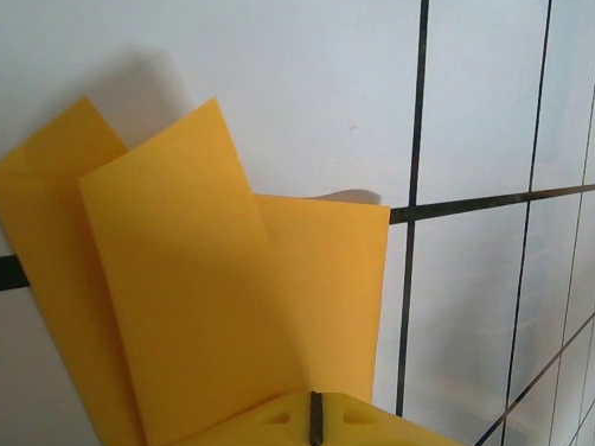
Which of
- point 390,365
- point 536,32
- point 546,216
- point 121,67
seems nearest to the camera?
point 121,67

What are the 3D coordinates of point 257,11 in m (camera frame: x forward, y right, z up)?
(0.078, -0.006, 0.034)

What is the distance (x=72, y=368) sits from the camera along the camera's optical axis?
0.061 m

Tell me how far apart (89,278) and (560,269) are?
0.845 ft

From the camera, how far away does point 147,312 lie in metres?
0.067

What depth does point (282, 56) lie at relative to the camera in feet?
0.272

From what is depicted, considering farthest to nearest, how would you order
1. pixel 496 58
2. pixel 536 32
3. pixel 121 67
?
pixel 536 32 → pixel 496 58 → pixel 121 67

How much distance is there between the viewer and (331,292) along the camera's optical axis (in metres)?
0.097

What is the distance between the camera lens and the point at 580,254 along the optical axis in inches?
11.31

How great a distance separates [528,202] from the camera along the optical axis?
0.638 feet

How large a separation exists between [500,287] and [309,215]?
124 mm

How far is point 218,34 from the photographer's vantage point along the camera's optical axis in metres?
0.073

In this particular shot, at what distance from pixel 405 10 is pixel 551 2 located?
0.379 feet

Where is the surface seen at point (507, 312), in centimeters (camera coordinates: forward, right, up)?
(19.2, 8.8, -3.8)

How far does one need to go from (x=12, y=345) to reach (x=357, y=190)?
0.071 meters

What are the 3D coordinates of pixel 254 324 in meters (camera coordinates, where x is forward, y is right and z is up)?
(0.081, -0.007, -0.018)

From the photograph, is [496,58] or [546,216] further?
[546,216]

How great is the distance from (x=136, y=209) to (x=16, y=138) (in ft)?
0.054

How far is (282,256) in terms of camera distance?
0.086 meters

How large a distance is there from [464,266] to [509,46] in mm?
76

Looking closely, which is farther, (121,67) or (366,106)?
(366,106)

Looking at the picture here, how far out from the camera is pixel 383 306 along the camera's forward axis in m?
0.117

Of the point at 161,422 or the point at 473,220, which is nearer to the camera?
the point at 161,422
